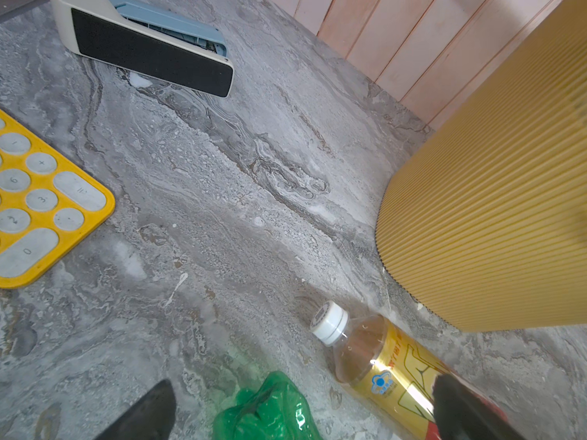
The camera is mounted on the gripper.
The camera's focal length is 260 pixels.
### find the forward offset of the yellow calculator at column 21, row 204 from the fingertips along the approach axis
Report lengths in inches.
Estimated 4.3 inches.

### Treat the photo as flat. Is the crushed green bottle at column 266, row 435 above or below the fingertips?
In the photo, the crushed green bottle at column 266, row 435 is below the fingertips.

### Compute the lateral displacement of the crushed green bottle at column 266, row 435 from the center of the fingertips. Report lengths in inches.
0.8 inches left, more or less.

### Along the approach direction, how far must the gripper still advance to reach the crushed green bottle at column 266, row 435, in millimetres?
27 millimetres.

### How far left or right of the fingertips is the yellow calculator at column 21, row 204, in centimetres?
For the yellow calculator at column 21, row 204: 18.7 centimetres left.

